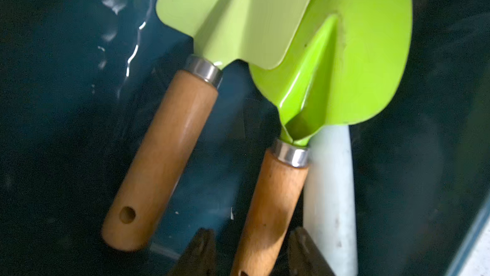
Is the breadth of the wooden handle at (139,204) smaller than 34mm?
Yes
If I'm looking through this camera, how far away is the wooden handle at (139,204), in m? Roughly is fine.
0.09m
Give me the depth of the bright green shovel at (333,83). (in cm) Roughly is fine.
9cm
